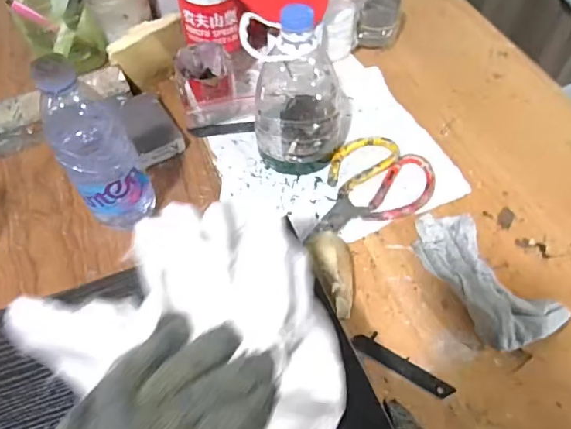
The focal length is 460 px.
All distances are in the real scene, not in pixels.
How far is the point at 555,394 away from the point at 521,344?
0.048 meters

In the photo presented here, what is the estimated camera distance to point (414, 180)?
1.755 ft

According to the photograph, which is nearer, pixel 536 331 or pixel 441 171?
pixel 536 331

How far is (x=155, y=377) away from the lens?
25.3 centimetres

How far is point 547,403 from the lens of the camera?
0.393 m

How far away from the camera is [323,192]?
1.748 ft

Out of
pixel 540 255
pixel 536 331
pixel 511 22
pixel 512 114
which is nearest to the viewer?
pixel 536 331

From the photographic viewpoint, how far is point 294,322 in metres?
0.299

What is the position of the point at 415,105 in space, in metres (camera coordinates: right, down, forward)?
(0.172, -0.143, 0.620)

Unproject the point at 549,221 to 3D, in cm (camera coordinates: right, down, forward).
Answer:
(29.0, 0.8, 50.5)

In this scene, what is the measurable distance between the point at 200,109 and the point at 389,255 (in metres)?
0.292

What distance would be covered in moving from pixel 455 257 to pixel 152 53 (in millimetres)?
469

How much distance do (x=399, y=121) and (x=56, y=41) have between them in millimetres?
481

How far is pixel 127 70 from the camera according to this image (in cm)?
63.0

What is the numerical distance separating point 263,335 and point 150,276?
93 mm

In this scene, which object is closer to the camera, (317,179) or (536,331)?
(536,331)

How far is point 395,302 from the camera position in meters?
0.451

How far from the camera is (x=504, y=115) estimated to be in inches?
23.47

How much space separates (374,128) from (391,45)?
181mm

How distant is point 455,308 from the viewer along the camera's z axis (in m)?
0.443

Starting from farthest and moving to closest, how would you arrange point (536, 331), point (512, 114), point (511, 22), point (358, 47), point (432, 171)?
1. point (511, 22)
2. point (358, 47)
3. point (512, 114)
4. point (432, 171)
5. point (536, 331)

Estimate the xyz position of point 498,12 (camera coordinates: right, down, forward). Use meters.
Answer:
(0.582, -0.547, 1.298)

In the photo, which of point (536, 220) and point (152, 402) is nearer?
point (152, 402)
